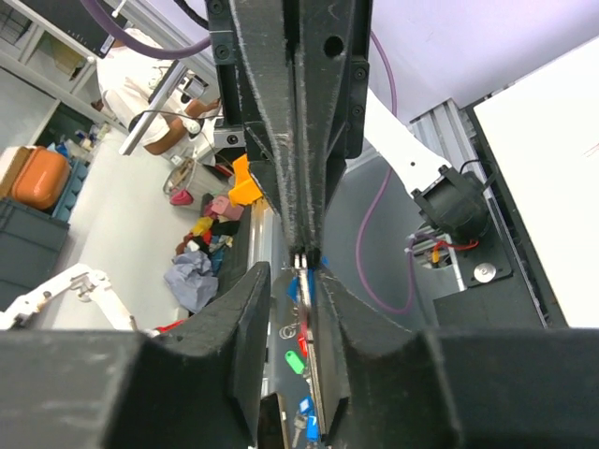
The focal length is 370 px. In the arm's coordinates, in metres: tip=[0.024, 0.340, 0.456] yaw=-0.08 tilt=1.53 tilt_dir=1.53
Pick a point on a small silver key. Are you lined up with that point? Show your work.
Small silver key: pixel (300, 256)
Spot straight below the gripper: (560, 417)
Gap right in the image ~ 0.015 m (measured parallel to the ground, though from here the point appears left of the landing spot)
Gap up in the image ~ -0.005 m (measured parallel to the ground, though from here the point appears above the landing spot)
Image right, in the arm's axes = (cos(yaw), sin(yaw)) = (cos(-0.08), sin(-0.08)) = (0.997, -0.080)
Image up, in the arm's axes = (-sin(yaw), cos(yaw)) = (0.080, 0.997)
Move = gap right * image right + gap up * image up = 0.015 * (0.997, -0.080) + (-0.005) * (0.080, 0.997) = (0.015, -0.006) m
New position = tip + move = (0.024, 0.340) + (0.015, -0.006) = (0.039, 0.334) m
Distance to move = sqrt(0.015**2 + (-0.006)**2) = 0.016 m
Lined up (within 0.02 m)? 0.016 < 0.02, so yes
